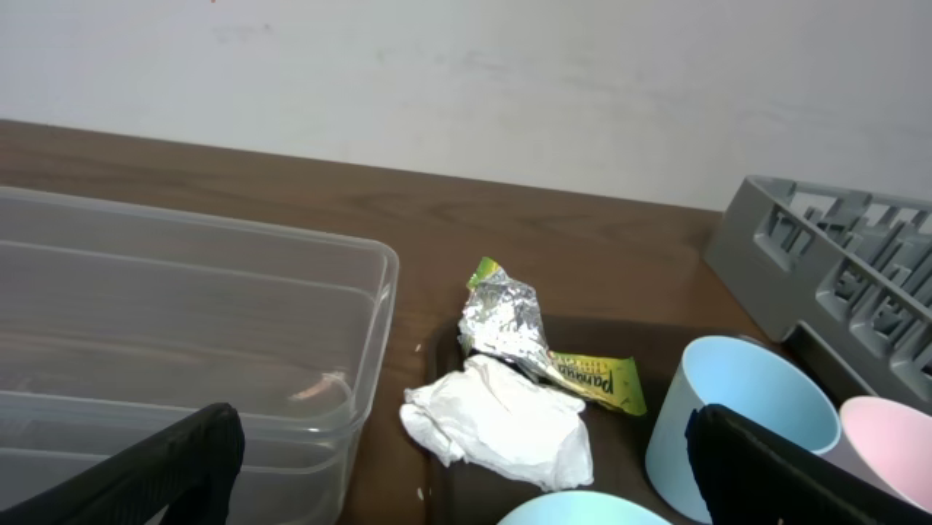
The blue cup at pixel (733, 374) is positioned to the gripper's right.
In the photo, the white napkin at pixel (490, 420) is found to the right of the gripper.
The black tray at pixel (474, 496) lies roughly 19 centimetres from the fingertips.
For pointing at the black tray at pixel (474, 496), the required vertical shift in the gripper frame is down.
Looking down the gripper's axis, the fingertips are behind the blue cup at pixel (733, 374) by 15 centimetres.
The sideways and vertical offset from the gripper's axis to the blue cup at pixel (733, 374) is 15 centimetres right and 11 centimetres down.
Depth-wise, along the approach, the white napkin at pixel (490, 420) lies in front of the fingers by 14 centimetres.
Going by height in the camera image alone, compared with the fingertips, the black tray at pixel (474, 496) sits lower.
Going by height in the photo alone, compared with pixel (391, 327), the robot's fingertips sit lower.
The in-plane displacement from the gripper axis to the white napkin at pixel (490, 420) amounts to 1 centimetre right and 13 centimetres down.
